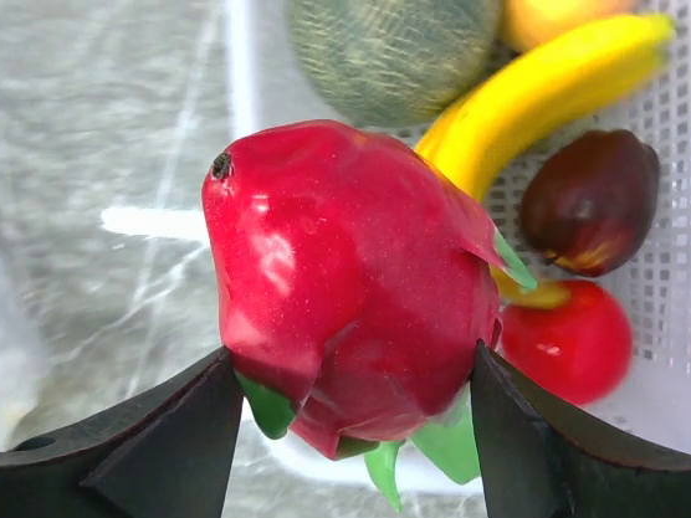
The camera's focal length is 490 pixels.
Prompt: With a barrier placed midway between the red ball and the dull green melon, which side of it in the image, left or right, would the arm reach to grab the red ball?
[a] left
[b] right
Response: b

Prompt: Scanning the image like a line of English text, which would you come to first, the dull green melon or the dark maroon fruit at (588, 199)?
[a] the dark maroon fruit
[b] the dull green melon
Response: b

Prompt: Would a gripper nudging the yellow banana straight to the image's vertical midline push it left or right?
[a] right
[b] left
Response: b

Prompt: If a banner gradually covered the image from the top down, which of the dark maroon fruit at (588, 199) or the yellow banana would be hidden first?
[a] the dark maroon fruit
[b] the yellow banana
Response: b

